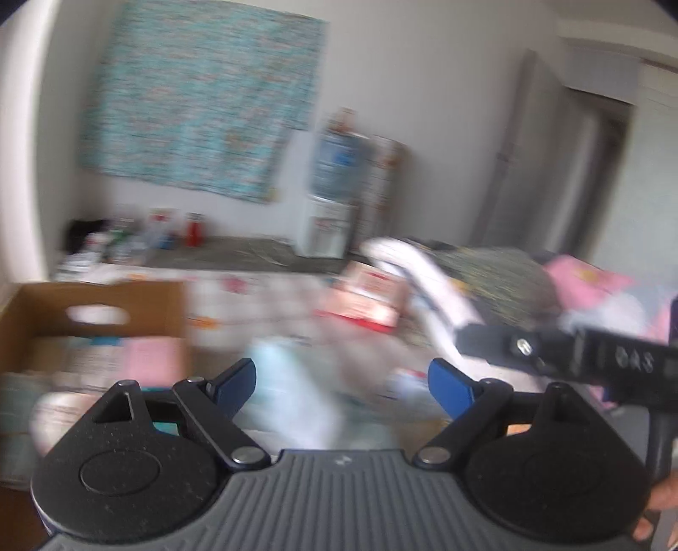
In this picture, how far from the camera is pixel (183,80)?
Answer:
4.1ft
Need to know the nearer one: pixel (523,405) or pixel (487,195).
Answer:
pixel (523,405)
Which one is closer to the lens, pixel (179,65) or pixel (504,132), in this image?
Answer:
pixel (179,65)
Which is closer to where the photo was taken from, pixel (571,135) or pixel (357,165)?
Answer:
pixel (357,165)
